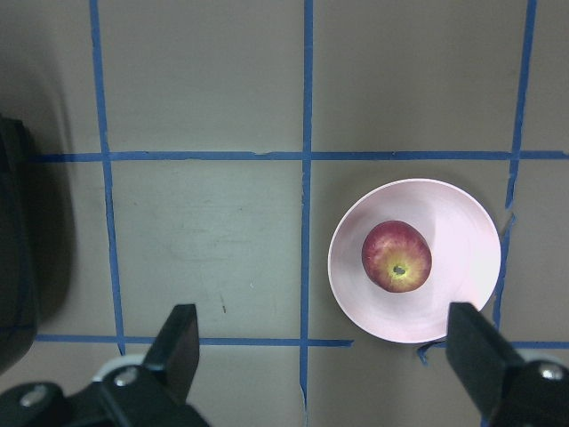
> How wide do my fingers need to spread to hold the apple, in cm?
roughly 7.1 cm
